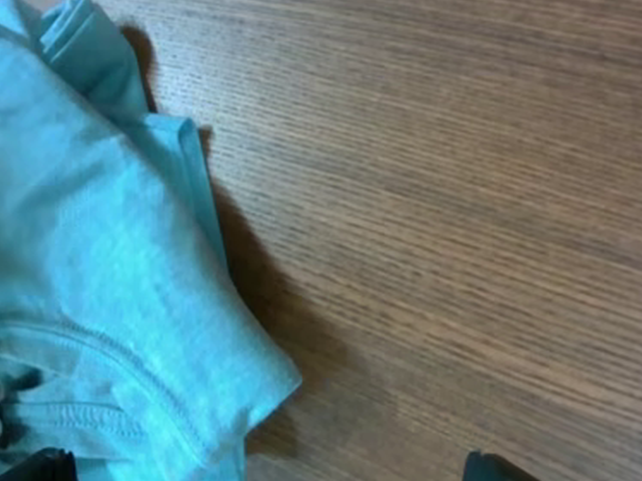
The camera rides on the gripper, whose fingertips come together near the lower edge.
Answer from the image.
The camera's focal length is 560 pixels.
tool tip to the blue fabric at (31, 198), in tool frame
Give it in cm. left 9.4cm, up 0.7cm and forward 13.9cm
